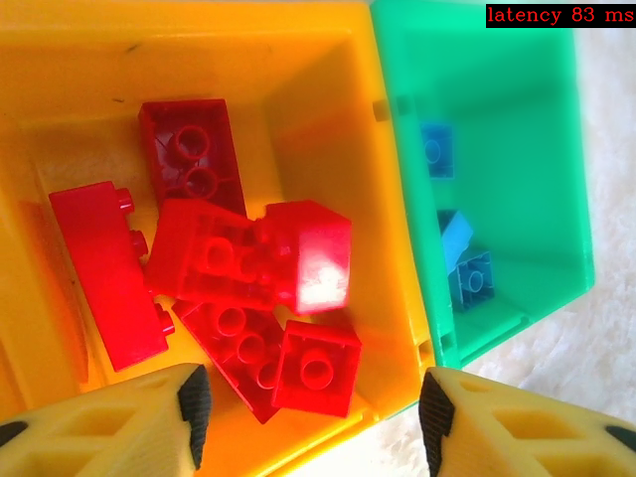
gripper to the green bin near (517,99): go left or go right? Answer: Right.
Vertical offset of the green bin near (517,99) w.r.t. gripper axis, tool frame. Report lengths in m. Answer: Up: 0.049 metres.
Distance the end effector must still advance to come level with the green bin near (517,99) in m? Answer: Around 0.149 metres.
